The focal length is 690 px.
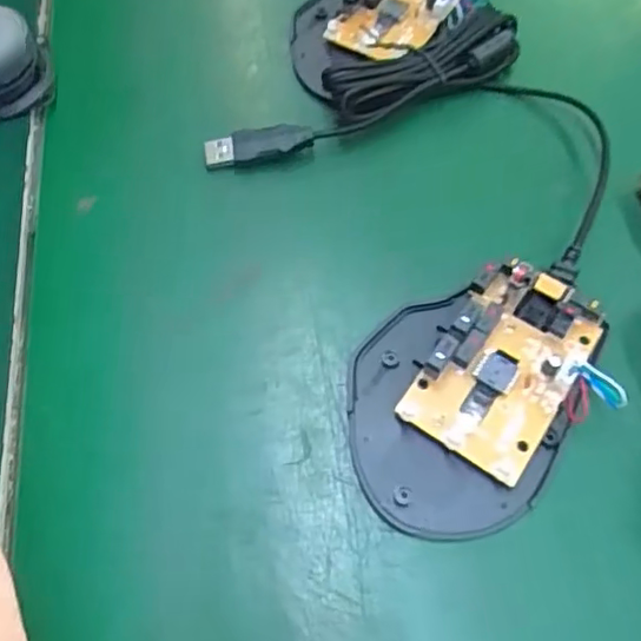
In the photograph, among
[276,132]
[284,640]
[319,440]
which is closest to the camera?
[284,640]

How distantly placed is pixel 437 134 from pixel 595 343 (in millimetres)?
123

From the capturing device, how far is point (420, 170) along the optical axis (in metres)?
0.333

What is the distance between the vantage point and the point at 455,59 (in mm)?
305

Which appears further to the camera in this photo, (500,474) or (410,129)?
(410,129)

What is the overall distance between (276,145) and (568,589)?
7.61 inches

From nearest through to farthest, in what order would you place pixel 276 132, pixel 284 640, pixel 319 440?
pixel 284 640 < pixel 319 440 < pixel 276 132

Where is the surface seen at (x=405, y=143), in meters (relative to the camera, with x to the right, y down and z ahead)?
(0.039, -0.081, 0.315)

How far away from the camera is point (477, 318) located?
24.4cm

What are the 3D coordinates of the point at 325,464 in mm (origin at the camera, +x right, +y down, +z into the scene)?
(2, 48, 237)

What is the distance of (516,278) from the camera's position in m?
0.244

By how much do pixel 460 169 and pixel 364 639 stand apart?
0.710 feet

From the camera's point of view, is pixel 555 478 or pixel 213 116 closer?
pixel 555 478

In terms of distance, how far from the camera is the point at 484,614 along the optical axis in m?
0.219

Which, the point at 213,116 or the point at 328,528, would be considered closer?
the point at 328,528

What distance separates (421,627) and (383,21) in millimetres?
254

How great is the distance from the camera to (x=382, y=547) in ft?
0.739

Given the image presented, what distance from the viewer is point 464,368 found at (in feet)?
0.802

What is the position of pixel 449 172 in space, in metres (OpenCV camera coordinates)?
(0.063, -0.072, 0.339)

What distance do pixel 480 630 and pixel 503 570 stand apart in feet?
0.062

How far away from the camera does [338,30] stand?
32.1 centimetres

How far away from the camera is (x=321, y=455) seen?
9.38 inches

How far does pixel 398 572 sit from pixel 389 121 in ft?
0.603
